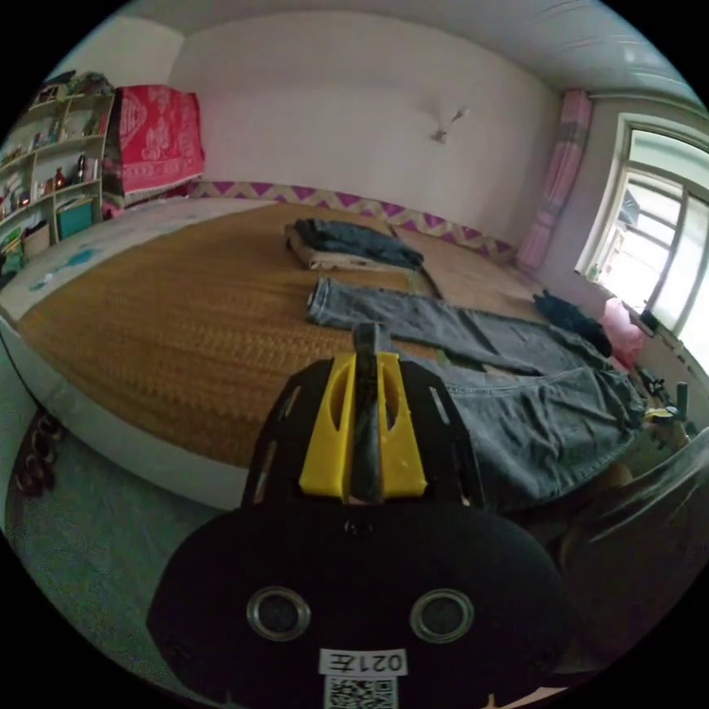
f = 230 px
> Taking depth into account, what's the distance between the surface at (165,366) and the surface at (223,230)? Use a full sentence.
Taking depth into account, the surface at (165,366) and the surface at (223,230) are 78.0 centimeters apart.
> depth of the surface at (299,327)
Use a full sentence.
From the lens, the surface at (299,327) is about 36.8 centimeters away.
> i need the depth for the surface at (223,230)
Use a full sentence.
The z-distance from the camera to the surface at (223,230) is 76.7 centimeters.
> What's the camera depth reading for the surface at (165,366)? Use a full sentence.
The depth of the surface at (165,366) is 24.1 centimeters.
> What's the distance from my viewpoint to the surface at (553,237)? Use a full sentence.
The z-distance from the camera to the surface at (553,237) is 139.8 centimeters.
